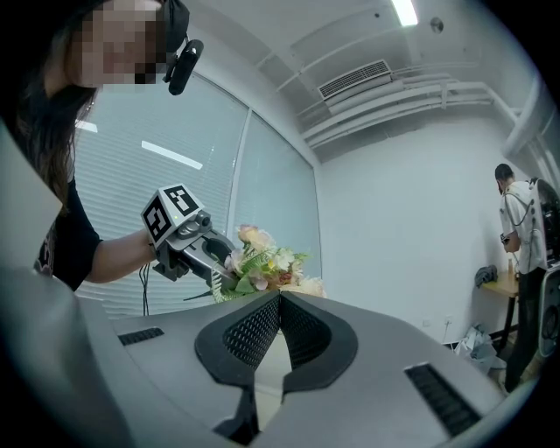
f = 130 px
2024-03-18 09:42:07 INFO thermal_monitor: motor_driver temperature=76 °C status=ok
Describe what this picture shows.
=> A wide-angle view from a gripper shows a person on the left holding another gripper near a bunch of flowers, with someone else standing on the right of a white-walled room.
Measured from the camera, is pixel (388, 298) farther than pixel (163, 249)? Answer in JSON.
=> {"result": true}
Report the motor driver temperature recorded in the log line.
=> The motor driver temperature was 76 °C.
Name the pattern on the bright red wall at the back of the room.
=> The wall is white, not red.
Give the range difference of pixel (355, 156) relative to pixel (177, 210). [centimetres] Answer in JSON.
=> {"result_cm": 147.3}
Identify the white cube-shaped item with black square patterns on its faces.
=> It is a cube of fiducial markers mounted on a hand-held gripper.
